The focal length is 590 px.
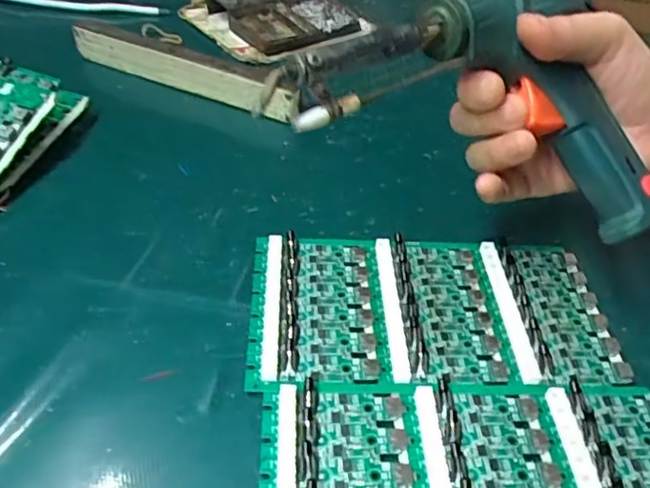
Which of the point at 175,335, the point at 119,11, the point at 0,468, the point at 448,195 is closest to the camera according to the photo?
the point at 0,468

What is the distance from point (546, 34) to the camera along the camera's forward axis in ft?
0.858

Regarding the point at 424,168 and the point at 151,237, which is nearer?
the point at 151,237

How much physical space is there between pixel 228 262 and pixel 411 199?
13.2 cm

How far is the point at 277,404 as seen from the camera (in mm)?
267

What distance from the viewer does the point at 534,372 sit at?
287 mm

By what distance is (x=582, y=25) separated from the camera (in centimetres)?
26.9

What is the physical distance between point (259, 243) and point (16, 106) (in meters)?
0.180

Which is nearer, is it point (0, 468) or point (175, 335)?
point (0, 468)

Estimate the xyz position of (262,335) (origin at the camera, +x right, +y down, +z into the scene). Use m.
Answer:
(-0.031, 0.046, 0.294)

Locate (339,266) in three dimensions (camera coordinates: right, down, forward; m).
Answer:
(0.008, 0.013, 0.334)

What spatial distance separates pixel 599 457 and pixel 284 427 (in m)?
0.138

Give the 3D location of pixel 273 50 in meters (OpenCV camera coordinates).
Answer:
(-0.045, -0.168, 0.509)

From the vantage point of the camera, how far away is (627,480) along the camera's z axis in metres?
0.251

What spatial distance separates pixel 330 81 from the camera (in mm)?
223

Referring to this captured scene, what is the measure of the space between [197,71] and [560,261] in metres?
0.296

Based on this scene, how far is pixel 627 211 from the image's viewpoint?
0.286 m

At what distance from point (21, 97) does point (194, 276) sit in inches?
6.76

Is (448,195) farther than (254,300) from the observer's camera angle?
Yes

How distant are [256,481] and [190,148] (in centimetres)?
25.4

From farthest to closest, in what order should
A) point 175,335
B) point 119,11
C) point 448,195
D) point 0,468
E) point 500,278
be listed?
point 119,11 > point 448,195 > point 500,278 > point 175,335 > point 0,468

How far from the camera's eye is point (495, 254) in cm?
34.3

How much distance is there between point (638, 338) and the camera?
0.313m
